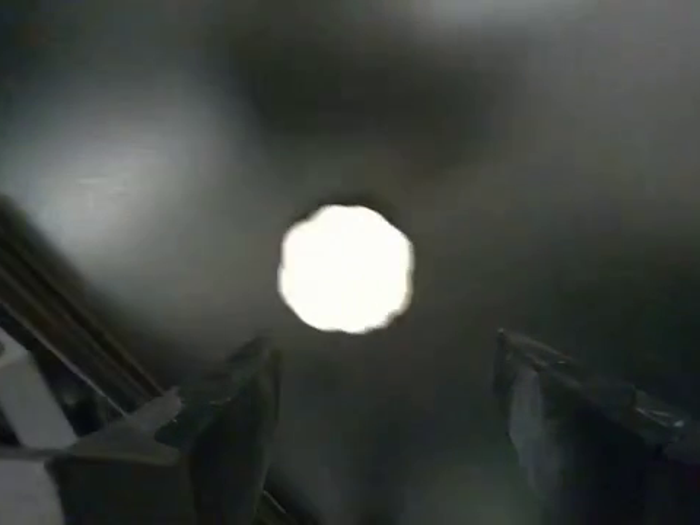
- farther from camera: the surface at (321, 452) or the white garlic at (344, 270)?
Options: the white garlic at (344, 270) | the surface at (321, 452)
- the surface at (321, 452)
- Can you tell if the surface at (317, 175) is closer to the camera than the surface at (166, 382)?
Options: Yes | No
- Yes
- Give an estimate of the distance between the white garlic at (344, 270) and the surface at (40, 196).
Options: 9.5 cm | 14.6 cm | 6.3 cm
- 9.5 cm
- closer to camera: the surface at (263, 422) or the surface at (63, 276)?
Options: the surface at (63, 276) | the surface at (263, 422)
- the surface at (263, 422)
- I'm wondering how far the surface at (317, 175) is from the surface at (321, 452).
Options: 13.2 cm | 19.5 cm | 9.0 cm | 6.1 cm
- 13.2 cm
- Is the surface at (404, 225) more than 40 cm from where the picture was taken?
Options: Yes | No
- No
- Tell me the distance from the viewpoint to the surface at (40, 196).
Options: 14.2 cm | 30.4 cm
- 14.2 cm
- I want to know how far the surface at (166, 382) is from the surface at (404, 225).
Options: 11.2 cm | 5.2 cm
- 11.2 cm
